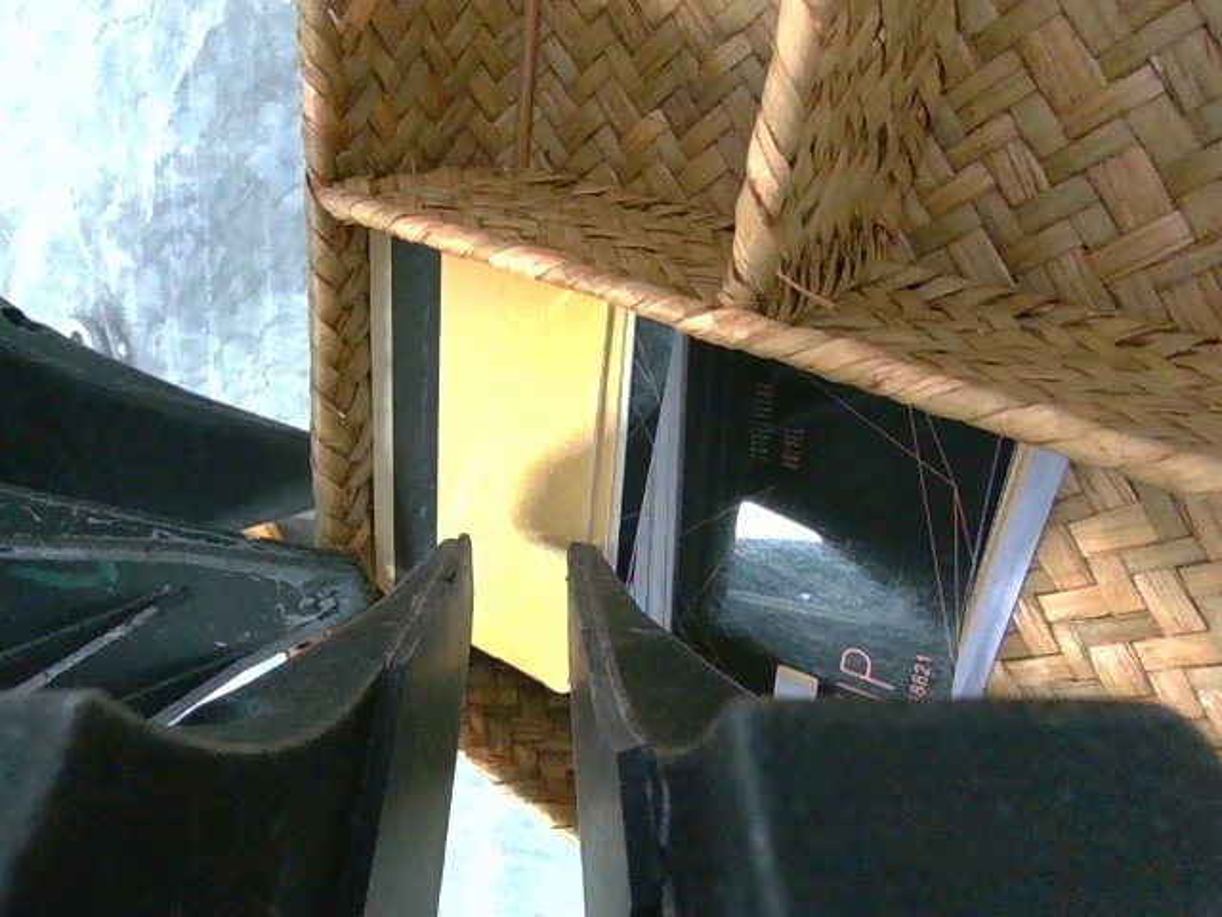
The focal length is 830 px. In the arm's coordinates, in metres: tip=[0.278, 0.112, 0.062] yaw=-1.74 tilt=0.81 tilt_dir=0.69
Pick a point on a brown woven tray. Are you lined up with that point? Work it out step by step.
Brown woven tray: at (988, 205)
Spot straight below the gripper: (550, 540)
Gap right in the picture ≈ 0.056 m
Gap up in the picture ≈ 0.060 m
Picture right, in the arm's axes = (cos(yaw), sin(yaw)) = (cos(-1.74), sin(-1.74)) = (-0.168, -0.986)
Picture up, in the arm's axes = (-sin(yaw), cos(yaw)) = (0.986, -0.168)
Move = gap right × picture right + gap up × picture up = 0.056 × (-0.168, -0.986) + 0.060 × (0.986, -0.168) = (0.050, -0.065) m
Target = tip + move = (0.278, 0.112) + (0.050, -0.065) = (0.328, 0.047) m
Length of the move = √(0.050² + (-0.065)²) = 0.082 m
Lined up (within 0.02 m)? 0.082 ≥ 0.02, so no
